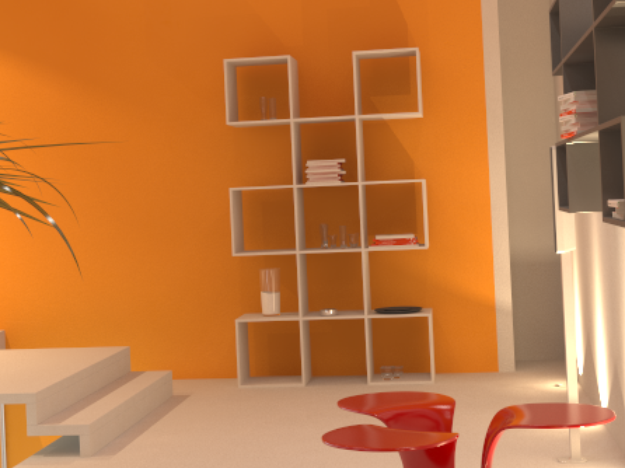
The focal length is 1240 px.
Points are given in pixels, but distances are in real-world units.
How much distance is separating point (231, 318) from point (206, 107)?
1367mm

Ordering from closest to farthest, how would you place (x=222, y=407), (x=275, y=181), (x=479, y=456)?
(x=479, y=456), (x=222, y=407), (x=275, y=181)

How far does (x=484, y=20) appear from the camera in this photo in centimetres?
772

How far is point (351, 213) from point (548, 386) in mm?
1630

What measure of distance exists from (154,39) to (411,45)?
1.65 m

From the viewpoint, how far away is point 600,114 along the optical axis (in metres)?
3.39

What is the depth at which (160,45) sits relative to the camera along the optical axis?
7957mm

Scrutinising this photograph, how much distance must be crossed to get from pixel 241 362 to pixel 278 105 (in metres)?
1.63

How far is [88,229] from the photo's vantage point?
8064 mm

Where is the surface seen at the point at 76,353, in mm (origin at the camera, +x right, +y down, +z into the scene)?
(-1359, 687, 7152)

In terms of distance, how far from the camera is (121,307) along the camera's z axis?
8.06m

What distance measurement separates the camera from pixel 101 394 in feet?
21.6

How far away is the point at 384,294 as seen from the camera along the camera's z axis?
786 centimetres

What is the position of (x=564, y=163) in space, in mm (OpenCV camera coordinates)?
(984, -279, 4890)

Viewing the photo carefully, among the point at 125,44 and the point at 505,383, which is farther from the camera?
the point at 125,44

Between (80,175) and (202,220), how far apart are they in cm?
86

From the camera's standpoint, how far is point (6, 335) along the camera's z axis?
816 cm

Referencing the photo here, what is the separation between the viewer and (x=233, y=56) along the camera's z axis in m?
7.91

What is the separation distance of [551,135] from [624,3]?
533 cm

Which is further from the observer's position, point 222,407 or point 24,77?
point 24,77

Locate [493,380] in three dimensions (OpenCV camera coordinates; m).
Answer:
(1.08, 0.87, 7.48)

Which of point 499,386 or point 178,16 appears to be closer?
point 499,386

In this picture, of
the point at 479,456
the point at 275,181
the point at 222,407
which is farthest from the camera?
the point at 275,181
